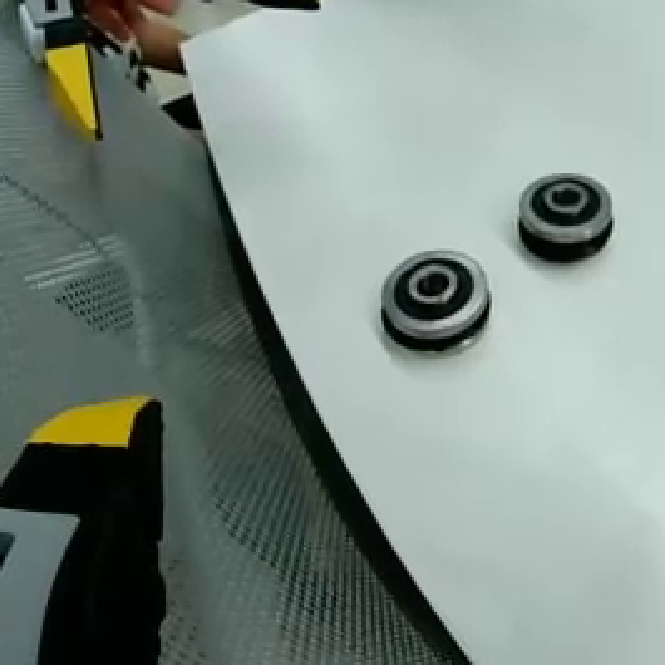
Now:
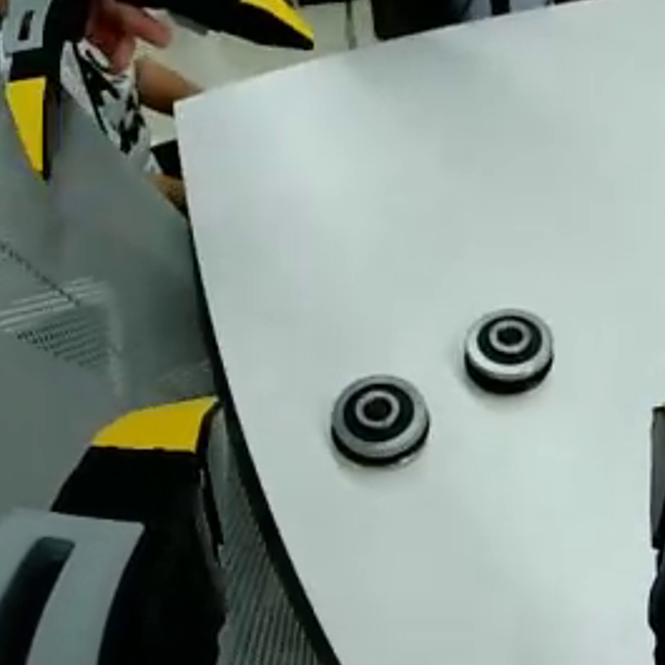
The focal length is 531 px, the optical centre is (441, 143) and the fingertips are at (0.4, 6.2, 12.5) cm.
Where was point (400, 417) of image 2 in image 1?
[458, 292]
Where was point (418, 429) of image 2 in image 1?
[478, 304]
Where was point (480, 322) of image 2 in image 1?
[533, 187]
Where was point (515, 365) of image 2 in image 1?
[574, 226]
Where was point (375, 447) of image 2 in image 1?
[432, 327]
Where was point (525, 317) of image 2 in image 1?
[581, 180]
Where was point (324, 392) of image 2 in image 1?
[371, 275]
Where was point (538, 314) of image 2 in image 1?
[593, 178]
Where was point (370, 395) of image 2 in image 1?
[423, 270]
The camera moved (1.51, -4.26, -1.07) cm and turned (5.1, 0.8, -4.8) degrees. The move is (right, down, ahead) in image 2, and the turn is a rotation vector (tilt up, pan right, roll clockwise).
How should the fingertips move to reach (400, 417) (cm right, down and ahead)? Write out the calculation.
Match in image 1: (458, 292)
Lens distortion: too large to triangulate
Depth ≈ 20.6 cm
Right of the camera ≈ -1.8 cm
Down from the camera ≈ 11.8 cm
Offset = (right, down, depth) - fingertips = (-1.8, 11.8, 20.6) - (0.4, 6.2, 12.5) = (-2.2, 5.6, 8.1) cm
Is that point where the fingertips would close? no
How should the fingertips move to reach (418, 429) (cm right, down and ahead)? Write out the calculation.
Match in image 1: (478, 304)
Lens distortion: too large to triangulate
Depth ≈ 20.3 cm
Right of the camera ≈ -1.0 cm
Down from the camera ≈ 12.2 cm
Offset = (right, down, depth) - fingertips = (-1.0, 12.2, 20.3) - (0.4, 6.2, 12.5) = (-1.4, 6.0, 7.8) cm
Is that point where the fingertips would close? no
